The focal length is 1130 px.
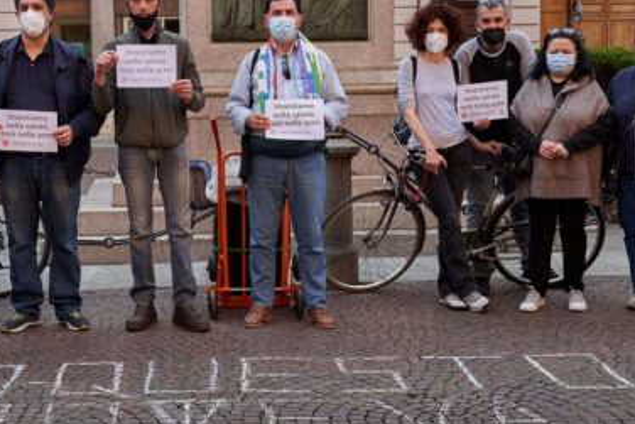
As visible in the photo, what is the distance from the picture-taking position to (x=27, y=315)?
726 centimetres

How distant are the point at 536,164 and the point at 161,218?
364cm

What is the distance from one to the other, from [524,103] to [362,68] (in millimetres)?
2595

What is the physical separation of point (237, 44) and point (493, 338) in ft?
13.4

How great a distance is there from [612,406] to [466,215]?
3146 millimetres

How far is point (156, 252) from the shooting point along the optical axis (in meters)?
9.84

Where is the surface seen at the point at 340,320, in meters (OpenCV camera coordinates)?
(0.15, 0.72, 7.55)

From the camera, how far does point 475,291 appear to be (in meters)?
7.89

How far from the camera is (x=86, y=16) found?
25.6 m

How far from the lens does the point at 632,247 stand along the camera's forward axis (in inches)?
318

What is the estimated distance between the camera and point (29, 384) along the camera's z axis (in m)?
5.93

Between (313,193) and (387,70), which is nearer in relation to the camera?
(313,193)

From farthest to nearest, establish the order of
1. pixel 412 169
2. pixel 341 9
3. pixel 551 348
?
pixel 341 9, pixel 412 169, pixel 551 348

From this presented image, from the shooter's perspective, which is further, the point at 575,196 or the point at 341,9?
the point at 341,9

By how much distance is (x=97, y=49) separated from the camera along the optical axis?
2478cm

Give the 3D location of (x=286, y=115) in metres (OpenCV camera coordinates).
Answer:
(-0.20, -0.60, 7.01)

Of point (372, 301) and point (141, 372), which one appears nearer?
point (141, 372)

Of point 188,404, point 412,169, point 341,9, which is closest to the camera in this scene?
point 188,404

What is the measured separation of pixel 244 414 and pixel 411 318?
242 centimetres

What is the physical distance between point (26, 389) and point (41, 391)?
10 centimetres

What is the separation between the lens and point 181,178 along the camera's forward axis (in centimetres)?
729

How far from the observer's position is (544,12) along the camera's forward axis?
27979mm

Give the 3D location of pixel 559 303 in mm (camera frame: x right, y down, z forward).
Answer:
(1717, 651, 8191)
